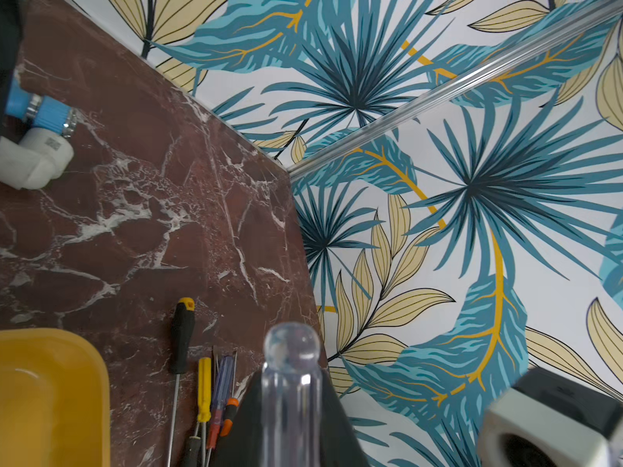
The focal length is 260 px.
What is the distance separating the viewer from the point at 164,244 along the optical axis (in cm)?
35.5

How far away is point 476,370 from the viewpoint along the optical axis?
63.0 cm

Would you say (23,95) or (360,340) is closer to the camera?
(23,95)

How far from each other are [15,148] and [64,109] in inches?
2.54

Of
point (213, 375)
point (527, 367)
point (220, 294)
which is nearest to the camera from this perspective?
point (213, 375)

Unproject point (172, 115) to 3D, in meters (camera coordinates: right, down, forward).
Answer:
(-0.251, -0.197, 0.446)

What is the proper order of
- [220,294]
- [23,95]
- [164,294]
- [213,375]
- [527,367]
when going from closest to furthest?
1. [23,95]
2. [164,294]
3. [213,375]
4. [220,294]
5. [527,367]

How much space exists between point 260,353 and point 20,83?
1.546ft

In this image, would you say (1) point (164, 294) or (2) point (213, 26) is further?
(2) point (213, 26)

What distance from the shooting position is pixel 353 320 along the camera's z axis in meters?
0.767

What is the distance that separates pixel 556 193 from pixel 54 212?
2.901 feet

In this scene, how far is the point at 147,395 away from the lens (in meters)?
0.279

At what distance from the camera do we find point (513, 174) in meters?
0.664

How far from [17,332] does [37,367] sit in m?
0.069

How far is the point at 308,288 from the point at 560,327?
1.774 feet

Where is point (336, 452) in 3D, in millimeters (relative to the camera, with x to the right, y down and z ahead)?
(5, 48, 62)

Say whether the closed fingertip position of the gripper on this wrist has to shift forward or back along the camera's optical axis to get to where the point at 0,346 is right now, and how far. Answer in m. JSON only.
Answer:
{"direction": "forward", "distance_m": 0.065}

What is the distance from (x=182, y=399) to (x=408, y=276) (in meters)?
0.590

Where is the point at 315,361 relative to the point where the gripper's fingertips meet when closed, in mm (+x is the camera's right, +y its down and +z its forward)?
(9, -16, -20)

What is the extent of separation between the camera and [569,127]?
638mm

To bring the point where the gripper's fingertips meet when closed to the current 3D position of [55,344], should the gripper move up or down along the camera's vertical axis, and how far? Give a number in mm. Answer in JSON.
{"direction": "down", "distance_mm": 31}

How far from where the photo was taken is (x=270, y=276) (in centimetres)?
58.0

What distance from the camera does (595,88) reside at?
0.631 metres

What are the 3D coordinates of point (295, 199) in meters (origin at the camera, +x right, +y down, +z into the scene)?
(-0.062, -0.111, 0.919)

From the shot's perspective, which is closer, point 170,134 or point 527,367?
point 170,134

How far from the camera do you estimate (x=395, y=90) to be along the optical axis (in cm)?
72.2

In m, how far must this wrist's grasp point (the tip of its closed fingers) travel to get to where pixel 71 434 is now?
0.244
